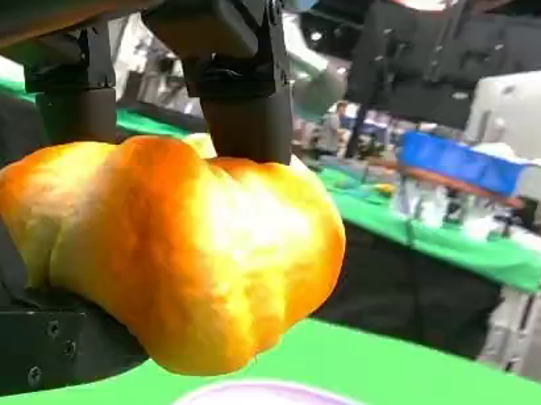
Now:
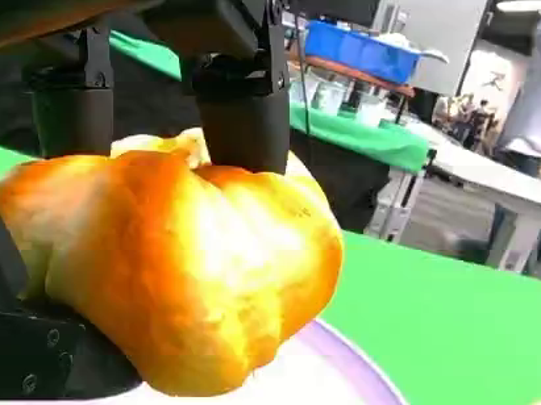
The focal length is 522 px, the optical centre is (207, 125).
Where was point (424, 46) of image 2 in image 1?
[530, 156]
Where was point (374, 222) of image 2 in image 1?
[489, 347]
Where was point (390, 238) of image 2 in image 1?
[508, 367]
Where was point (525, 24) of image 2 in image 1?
out of view
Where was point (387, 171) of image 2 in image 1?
[499, 290]
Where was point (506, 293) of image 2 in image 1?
out of view
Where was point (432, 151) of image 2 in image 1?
out of view
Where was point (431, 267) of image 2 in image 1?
out of view
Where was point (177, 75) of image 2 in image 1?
hidden
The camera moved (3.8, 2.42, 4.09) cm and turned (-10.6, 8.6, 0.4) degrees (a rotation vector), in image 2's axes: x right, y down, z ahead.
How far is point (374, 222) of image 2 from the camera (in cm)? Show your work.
Match in image 1: (489, 347)
Lens distortion: small
With the camera's turn undone = (489, 347) rotated by (10.6, -8.6, -0.4) degrees = (383, 229)
Disparity in x = 383 − 374 = 9 px, too small to triangulate
Depth by eye ≈ 104.2 cm
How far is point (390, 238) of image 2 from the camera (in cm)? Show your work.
Match in image 1: (508, 367)
Lens distortion: too large to triangulate
Depth by eye ≈ 105.8 cm
